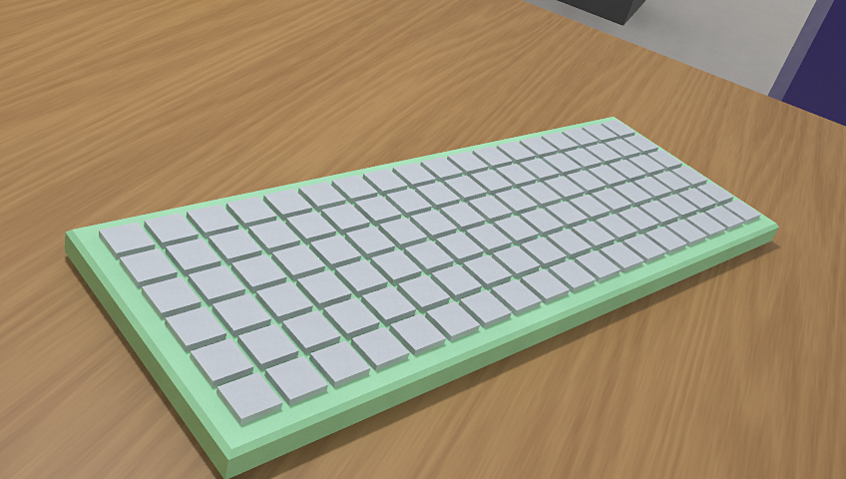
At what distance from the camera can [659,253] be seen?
1.432 ft

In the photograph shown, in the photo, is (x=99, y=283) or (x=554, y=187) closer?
(x=99, y=283)

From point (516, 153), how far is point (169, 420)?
25.9 centimetres

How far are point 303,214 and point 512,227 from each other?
10.2cm

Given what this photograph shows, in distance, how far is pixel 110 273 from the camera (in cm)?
33.2

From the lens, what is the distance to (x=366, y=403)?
1.029 feet

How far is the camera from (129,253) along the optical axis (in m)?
0.342

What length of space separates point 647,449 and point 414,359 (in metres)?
0.100

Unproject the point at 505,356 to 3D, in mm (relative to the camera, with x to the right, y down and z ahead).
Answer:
(34, 49, 366)

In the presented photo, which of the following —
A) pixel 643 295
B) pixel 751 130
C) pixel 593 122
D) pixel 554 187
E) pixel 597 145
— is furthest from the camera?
pixel 751 130

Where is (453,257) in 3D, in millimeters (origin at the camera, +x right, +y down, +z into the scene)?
(14, 8, 393)

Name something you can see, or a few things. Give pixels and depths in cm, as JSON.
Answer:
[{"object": "keyboard", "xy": [397, 276], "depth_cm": 36.9}]

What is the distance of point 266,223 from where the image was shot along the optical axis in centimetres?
37.8

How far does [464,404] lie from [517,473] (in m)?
0.036

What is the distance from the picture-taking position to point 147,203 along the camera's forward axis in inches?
15.63

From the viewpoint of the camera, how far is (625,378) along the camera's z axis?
0.378 metres

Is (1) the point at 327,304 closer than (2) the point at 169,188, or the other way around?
(1) the point at 327,304

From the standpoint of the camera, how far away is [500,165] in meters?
0.474
